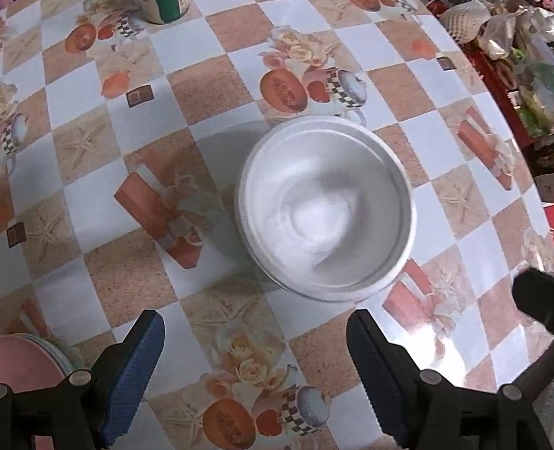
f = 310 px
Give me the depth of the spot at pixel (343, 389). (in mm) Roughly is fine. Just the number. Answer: 226
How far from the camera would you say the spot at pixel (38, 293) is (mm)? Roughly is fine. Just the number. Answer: 201
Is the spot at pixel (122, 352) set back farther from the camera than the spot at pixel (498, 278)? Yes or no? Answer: No
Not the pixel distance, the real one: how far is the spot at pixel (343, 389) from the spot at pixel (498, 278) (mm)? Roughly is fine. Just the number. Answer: 201
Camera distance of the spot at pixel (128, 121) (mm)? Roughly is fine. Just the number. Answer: 239
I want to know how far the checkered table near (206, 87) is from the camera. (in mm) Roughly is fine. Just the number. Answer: 255
